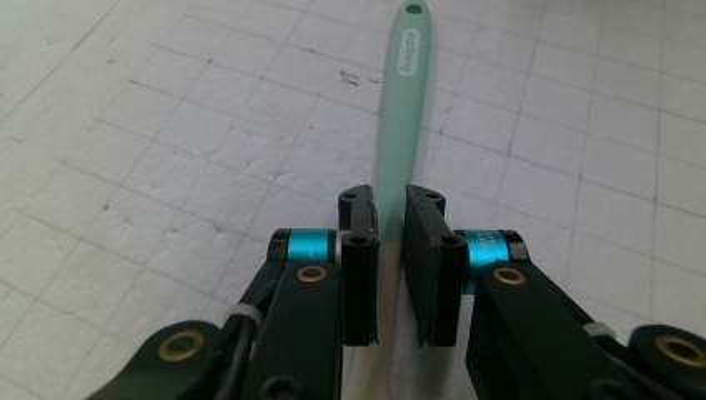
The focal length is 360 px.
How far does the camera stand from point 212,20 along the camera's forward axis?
15.2 centimetres

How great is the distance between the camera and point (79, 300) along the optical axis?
0.342 feet

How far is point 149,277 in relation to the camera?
0.107 m

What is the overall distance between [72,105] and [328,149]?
0.098m

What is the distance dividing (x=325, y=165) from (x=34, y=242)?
0.094 meters

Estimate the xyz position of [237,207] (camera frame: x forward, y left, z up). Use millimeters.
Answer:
(116, 37, -3)

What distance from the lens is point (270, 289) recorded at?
2.80 inches

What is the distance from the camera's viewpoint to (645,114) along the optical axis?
0.131 m

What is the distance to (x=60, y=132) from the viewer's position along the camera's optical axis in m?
0.129

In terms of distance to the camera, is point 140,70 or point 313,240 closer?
point 313,240

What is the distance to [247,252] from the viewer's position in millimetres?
110

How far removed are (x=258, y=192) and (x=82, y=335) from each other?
0.207 ft

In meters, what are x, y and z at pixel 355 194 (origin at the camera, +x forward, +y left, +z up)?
(0.090, -0.001, 0.001)

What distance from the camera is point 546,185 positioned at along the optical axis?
119 mm

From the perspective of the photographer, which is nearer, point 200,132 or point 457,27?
point 200,132

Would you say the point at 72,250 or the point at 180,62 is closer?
the point at 72,250

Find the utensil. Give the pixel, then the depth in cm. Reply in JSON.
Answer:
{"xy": [400, 109], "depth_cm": 12.8}

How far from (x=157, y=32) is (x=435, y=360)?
0.531ft
